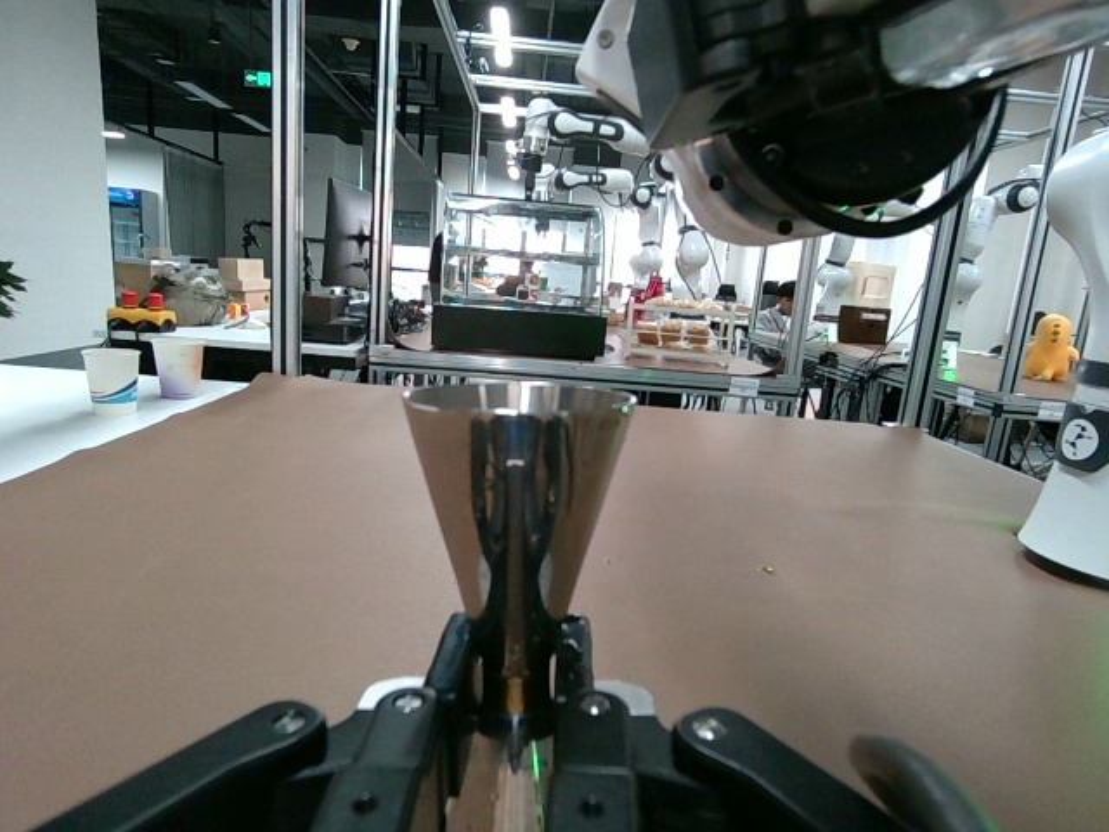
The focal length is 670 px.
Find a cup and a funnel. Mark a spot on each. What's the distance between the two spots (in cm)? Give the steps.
Cup: pixel (110, 368), depth ≈ 89.8 cm
Funnel: pixel (517, 455), depth ≈ 11.0 cm
Difference in the image plane ≈ 60.5 cm
Depth difference = 89.8 - 11.0 = 78.8 cm
Straight-line distance = √(difference in the image plane² + depth difference²) = √(60.5² + 78.8²) = 99.3 cm
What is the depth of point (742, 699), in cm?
37.1
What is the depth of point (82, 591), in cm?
42.2
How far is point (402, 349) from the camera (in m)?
1.796
